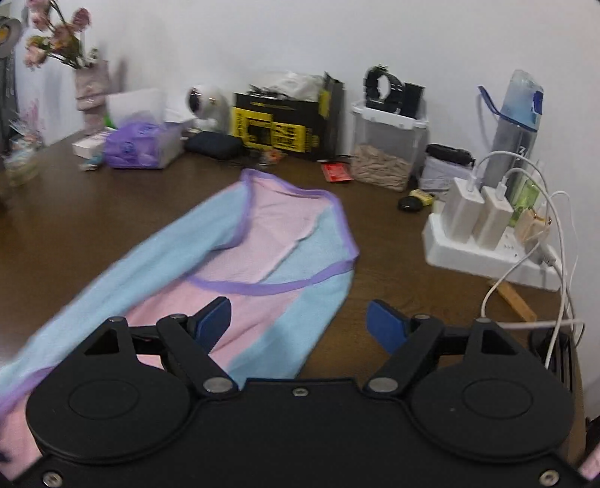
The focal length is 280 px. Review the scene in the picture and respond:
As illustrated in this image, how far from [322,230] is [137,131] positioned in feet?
1.169

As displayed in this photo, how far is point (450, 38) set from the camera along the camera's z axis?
283 mm

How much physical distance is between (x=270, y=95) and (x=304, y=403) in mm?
434

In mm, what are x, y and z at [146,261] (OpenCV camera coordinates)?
(-146, 15, 229)

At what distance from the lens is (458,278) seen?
24.2 cm

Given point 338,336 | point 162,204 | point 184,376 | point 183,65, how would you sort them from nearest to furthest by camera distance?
point 184,376, point 338,336, point 162,204, point 183,65

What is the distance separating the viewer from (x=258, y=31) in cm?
39.8

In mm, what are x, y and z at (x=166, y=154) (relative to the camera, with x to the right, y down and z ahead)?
(-229, -150, 410)

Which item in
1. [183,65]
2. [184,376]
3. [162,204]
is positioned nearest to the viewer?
[184,376]

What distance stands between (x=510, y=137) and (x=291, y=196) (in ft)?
1.068

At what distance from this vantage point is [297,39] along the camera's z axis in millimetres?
384

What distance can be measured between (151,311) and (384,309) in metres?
0.172

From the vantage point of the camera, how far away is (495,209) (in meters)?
0.200

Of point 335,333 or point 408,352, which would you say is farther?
point 335,333

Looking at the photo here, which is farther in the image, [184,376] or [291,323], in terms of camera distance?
[291,323]

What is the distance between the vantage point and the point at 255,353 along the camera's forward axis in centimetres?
17.3

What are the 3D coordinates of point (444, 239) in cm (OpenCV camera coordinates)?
(13.0, -0.5, 23.9)

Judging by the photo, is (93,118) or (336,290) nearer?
(336,290)

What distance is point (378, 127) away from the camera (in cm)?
33.6

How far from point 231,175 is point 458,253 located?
30.6 cm

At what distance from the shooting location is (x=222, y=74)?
1.565ft

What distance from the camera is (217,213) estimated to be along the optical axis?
296 mm

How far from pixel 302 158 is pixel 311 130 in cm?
5.0
